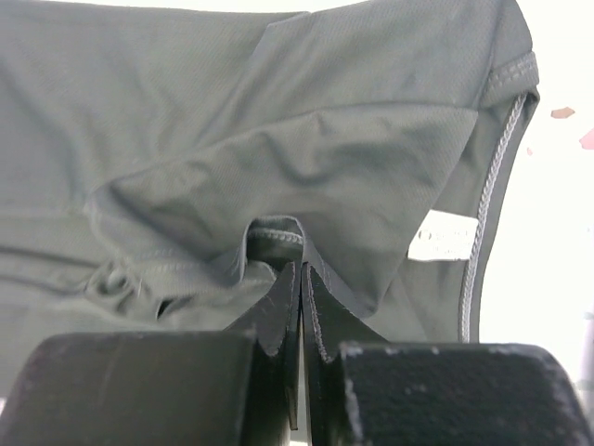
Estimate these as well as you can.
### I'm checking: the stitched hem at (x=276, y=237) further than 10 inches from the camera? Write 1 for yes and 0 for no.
0

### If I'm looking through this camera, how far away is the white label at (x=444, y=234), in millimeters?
183 millimeters

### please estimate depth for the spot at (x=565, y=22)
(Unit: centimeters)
15.8 centimeters

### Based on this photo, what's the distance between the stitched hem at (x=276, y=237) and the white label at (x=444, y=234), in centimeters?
8.5 centimeters

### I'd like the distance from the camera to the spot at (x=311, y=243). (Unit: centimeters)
18.1 centimeters

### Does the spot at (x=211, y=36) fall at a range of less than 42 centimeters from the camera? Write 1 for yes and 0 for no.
1

